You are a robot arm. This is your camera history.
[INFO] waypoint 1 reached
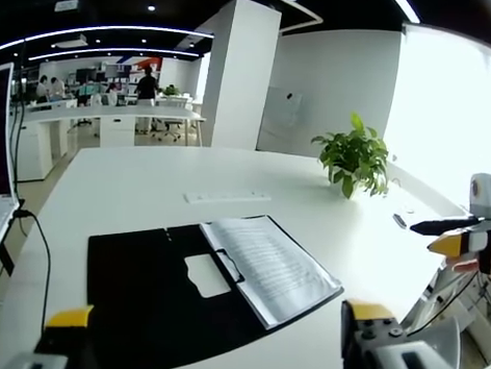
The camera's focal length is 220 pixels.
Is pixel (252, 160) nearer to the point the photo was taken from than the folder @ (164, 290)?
no

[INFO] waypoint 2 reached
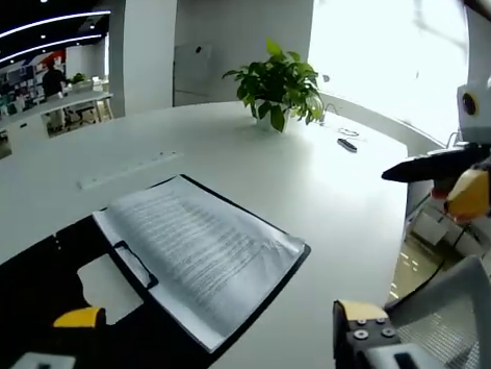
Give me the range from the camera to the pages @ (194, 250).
about 0.286m

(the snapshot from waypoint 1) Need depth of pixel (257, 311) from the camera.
about 0.322m

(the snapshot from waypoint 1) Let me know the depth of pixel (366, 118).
about 2.395m

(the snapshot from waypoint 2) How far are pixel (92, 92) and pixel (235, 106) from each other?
about 2.329m

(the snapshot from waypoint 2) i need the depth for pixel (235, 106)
about 1.281m

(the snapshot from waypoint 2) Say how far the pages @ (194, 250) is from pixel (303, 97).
about 0.664m

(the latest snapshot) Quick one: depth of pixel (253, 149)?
about 0.673m

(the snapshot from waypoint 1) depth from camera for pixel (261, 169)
about 1.065m

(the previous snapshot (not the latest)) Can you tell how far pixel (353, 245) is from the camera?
about 0.600m

